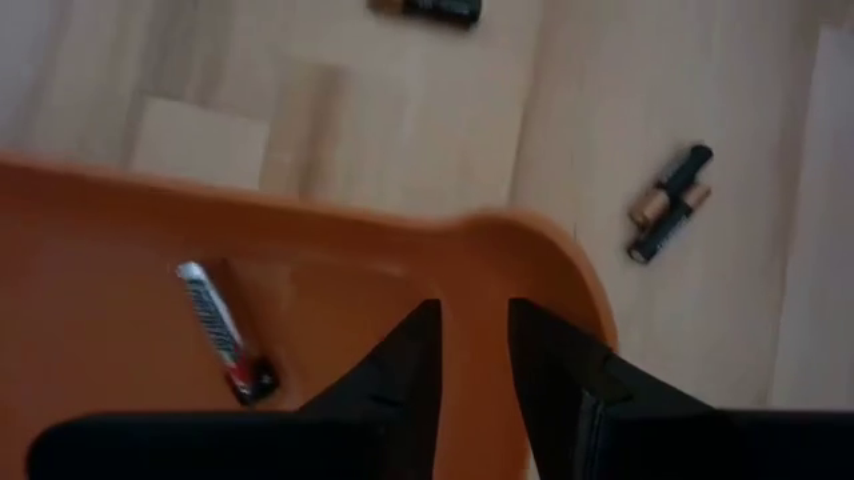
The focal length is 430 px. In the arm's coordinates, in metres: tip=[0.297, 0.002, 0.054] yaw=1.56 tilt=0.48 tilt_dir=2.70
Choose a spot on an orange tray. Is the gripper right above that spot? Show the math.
Orange tray: at (441, 268)
Going straight down, the gripper lands at: (426, 306)
Gap right in the image ~ 0.003 m
Gap up in the image ~ 0.014 m
Image right, in the arm's axes = (cos(yaw), sin(yaw)) = (cos(1.56), sin(1.56)) = (0.011, 1.000)
Image up, in the arm's axes = (-sin(yaw), cos(yaw)) = (-1.000, 0.011)
Move = gap right * image right + gap up * image up = 0.003 * (0.011, 1.000) + 0.014 * (-1.000, 0.011) = (-0.014, 0.003) m
Goal = tip + move = (0.297, 0.002) + (-0.014, 0.003) = (0.283, 0.005) m
Distance to move = sqrt((-0.014)**2 + 0.003**2) = 0.014 m
Lined up (within 0.02 m)? 0.014 < 0.02, so yes
